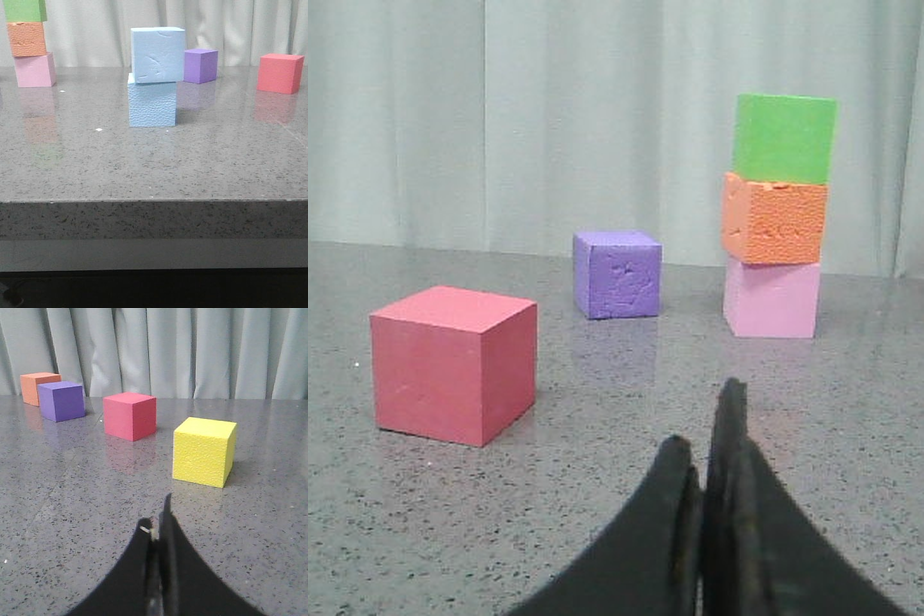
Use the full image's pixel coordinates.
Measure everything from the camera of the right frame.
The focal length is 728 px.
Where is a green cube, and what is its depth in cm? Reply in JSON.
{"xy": [786, 137], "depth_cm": 51.8}
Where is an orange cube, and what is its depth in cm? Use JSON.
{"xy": [774, 219], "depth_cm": 52.8}
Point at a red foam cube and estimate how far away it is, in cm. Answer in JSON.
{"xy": [453, 365], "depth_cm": 35.3}
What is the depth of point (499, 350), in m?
0.365
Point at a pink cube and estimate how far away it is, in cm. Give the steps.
Location: (771, 298)
Edges: (769, 336), (773, 267)
Size in the image = sqrt((773 - 769)**2 + (336 - 267)**2) = 69 px
Actual size ~ 5.5 cm
Distance from the camera = focal length * actual size / size in the image = 728 * 5.5 / 69 = 58.0 cm
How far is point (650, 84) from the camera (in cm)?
74.8
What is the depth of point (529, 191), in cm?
76.6
